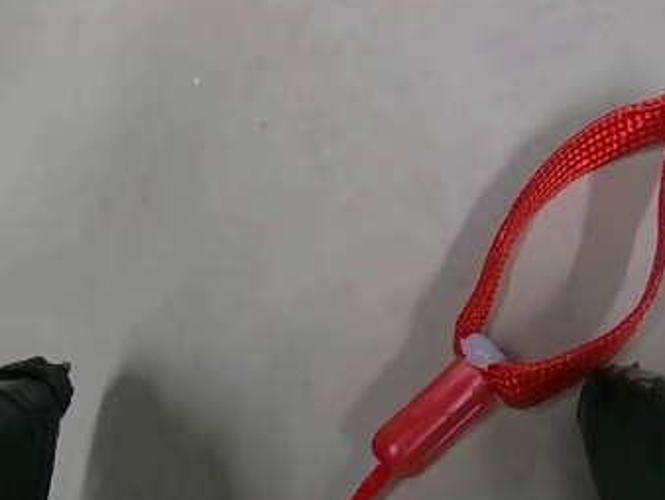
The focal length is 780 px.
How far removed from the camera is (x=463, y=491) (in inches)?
3.87

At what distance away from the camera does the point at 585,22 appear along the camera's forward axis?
130 millimetres

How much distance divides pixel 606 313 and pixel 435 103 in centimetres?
4.2

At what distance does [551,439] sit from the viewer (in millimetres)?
101

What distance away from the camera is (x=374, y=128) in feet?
0.413

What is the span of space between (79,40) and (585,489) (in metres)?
0.115

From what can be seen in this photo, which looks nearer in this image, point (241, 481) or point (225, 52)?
point (241, 481)

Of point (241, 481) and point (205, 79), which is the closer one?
point (241, 481)

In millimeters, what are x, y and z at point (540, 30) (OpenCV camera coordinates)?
(32, -34, 130)

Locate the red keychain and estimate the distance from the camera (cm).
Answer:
[427,424], 9.8 cm

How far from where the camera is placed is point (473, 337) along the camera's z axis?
10.3cm

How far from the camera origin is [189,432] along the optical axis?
105 mm

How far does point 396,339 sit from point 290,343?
1.5 cm

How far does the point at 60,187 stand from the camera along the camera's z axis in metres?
0.128

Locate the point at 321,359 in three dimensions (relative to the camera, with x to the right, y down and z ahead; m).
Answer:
(-0.002, 0.015, 0.108)

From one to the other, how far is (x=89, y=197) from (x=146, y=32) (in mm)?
36

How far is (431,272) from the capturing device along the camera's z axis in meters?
0.113
